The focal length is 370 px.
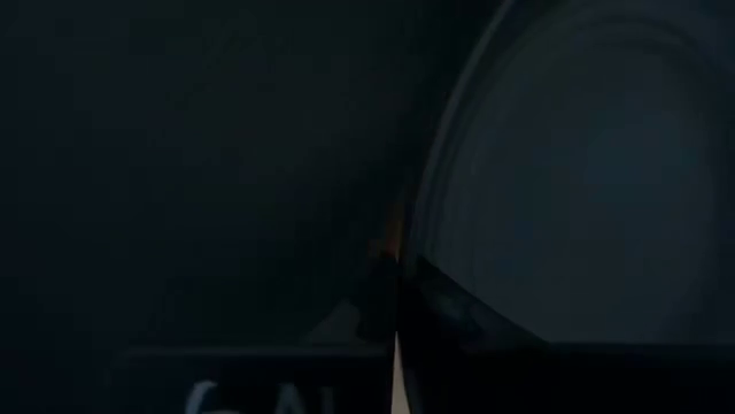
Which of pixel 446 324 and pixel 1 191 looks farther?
pixel 1 191

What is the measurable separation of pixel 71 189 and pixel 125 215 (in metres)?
0.03

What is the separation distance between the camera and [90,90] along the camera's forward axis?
18.1cm

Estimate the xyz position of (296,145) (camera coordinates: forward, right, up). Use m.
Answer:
(0.204, -0.040, 0.036)

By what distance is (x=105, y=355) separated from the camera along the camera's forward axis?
0.562ft

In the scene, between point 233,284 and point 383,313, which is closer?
point 383,313

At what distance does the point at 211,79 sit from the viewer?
0.20 meters

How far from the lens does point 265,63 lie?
20.5 centimetres

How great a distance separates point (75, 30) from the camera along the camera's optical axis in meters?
0.18

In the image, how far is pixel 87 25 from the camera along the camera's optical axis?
183 millimetres

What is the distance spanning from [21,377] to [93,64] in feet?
0.49

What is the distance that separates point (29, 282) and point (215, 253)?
80 mm

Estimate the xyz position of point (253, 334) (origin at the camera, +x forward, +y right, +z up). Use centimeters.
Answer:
(18.8, -6.0, -6.3)

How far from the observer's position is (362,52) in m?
0.22

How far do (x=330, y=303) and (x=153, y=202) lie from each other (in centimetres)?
10.3

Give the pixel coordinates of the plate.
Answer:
[574, 173]

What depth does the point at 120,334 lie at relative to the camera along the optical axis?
0.17 meters
